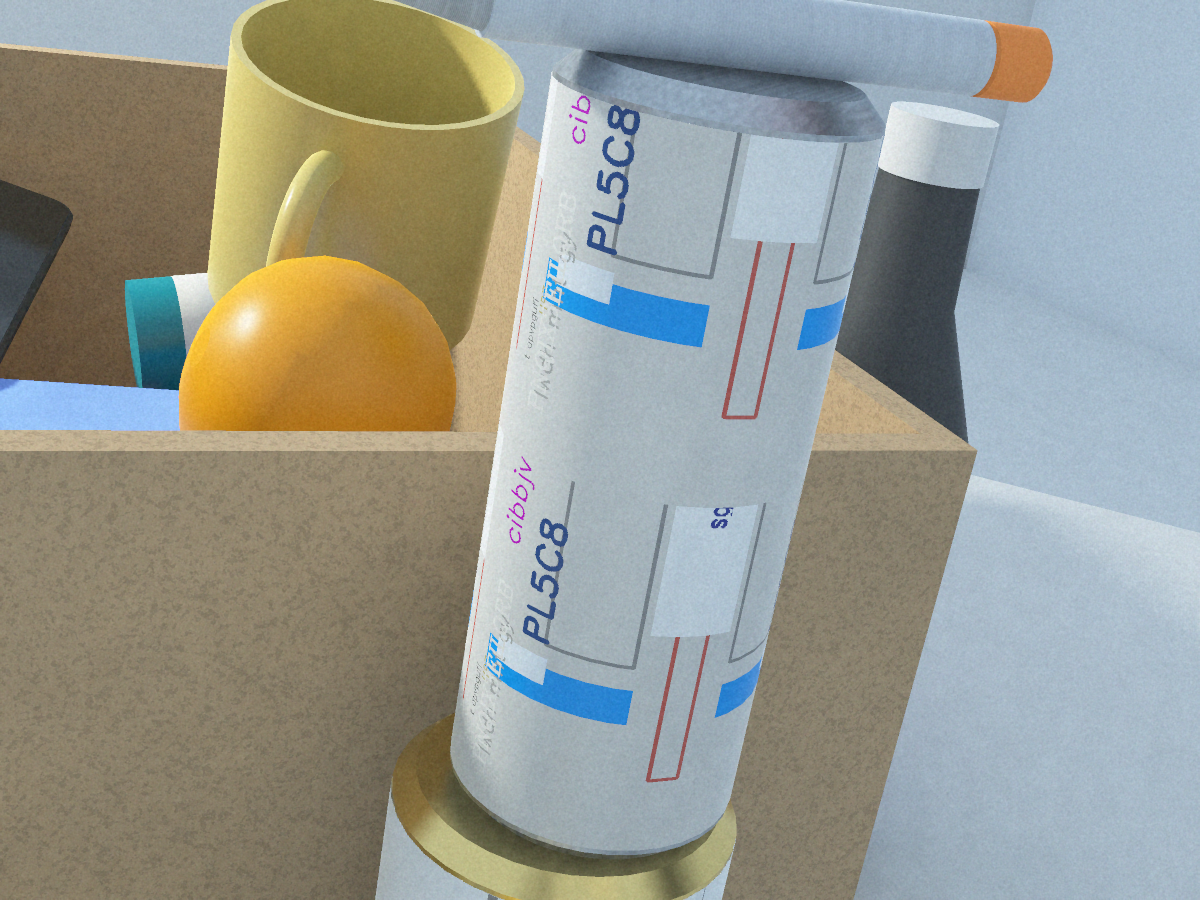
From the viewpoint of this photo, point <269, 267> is 39.3 centimetres away.
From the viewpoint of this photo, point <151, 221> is 65.4 centimetres away.
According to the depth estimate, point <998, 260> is 415.3 centimetres from the camera.
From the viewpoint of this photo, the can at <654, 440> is 23.7 centimetres away.
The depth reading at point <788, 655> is 36.1 centimetres.
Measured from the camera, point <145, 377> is 51.5 centimetres away.
